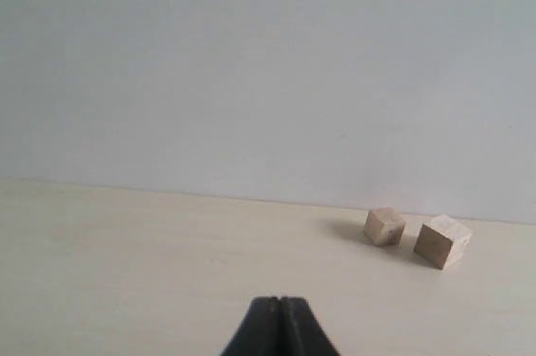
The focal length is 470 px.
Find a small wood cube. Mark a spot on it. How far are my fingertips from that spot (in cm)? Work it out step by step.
Where the fingertips would meet: pixel (285, 332), depth ~ 12.0 cm
Small wood cube: pixel (444, 237), depth ~ 63.2 cm
Forward = object depth - fingertip depth = 63.2 - 12.0 = 51.2 cm
Right of the fingertips ~ 22.1 cm
Down from the fingertips ~ 0.9 cm
Distance = sqrt(forward**2 + right**2 + down**2) = sqrt(51.2**2 + 22.1**2 + 0.9**2) = 55.8 cm
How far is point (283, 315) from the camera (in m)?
0.104
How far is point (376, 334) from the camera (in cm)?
53.0
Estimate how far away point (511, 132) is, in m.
0.685
